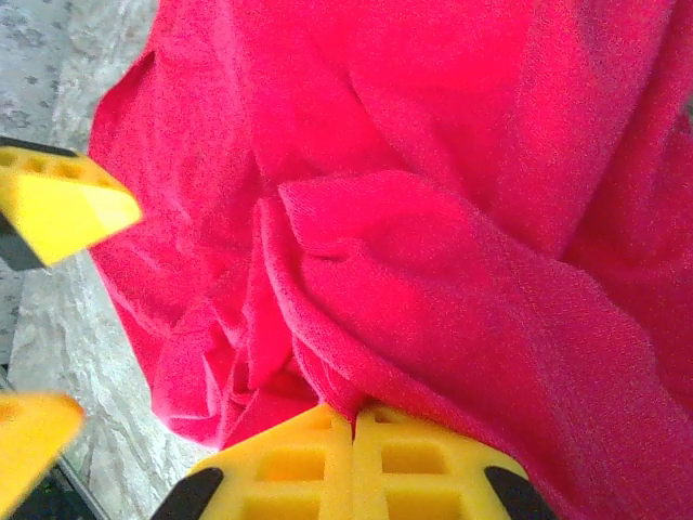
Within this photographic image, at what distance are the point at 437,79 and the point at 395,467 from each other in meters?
0.175

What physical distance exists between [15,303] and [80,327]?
0.942 feet

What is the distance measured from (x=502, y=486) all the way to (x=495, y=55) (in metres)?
0.176

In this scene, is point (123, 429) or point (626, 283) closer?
point (626, 283)

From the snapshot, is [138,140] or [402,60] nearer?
[402,60]

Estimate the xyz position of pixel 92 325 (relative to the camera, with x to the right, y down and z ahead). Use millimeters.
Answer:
(-264, 67, 434)

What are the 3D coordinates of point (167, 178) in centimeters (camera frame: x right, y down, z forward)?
(-15.5, -7.1, 36.2)

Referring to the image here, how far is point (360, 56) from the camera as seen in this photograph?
22.2 centimetres

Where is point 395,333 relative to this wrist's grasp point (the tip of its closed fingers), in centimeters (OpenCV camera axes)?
(1.0, -1.9, 0.2)

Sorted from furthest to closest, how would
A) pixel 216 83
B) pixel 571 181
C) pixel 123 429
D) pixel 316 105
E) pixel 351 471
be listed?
pixel 123 429 > pixel 216 83 > pixel 316 105 > pixel 571 181 > pixel 351 471

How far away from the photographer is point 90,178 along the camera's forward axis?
184 millimetres

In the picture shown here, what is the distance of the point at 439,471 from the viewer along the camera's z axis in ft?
0.230

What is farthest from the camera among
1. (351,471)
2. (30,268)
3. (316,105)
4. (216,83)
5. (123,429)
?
(123,429)

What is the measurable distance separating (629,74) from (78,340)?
517 millimetres

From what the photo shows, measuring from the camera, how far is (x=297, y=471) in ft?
0.239

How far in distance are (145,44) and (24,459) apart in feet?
1.322

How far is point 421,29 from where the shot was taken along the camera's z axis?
19.9 centimetres

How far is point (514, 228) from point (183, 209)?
0.261 metres

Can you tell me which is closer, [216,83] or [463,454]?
[463,454]

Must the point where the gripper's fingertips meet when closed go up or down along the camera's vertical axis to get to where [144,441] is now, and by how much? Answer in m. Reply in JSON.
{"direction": "down", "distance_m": 0.117}

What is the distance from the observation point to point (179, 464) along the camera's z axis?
32.1cm

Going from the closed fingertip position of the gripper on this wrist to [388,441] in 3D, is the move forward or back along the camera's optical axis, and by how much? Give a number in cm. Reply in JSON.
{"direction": "back", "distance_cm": 2.2}

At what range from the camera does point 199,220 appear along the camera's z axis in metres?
0.311

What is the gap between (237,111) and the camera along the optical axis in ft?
0.961

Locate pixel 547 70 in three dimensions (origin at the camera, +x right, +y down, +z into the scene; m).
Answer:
(0.075, -0.071, 0.157)

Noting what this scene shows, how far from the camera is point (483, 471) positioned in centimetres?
6.2

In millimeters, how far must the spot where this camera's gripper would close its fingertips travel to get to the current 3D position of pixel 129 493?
369
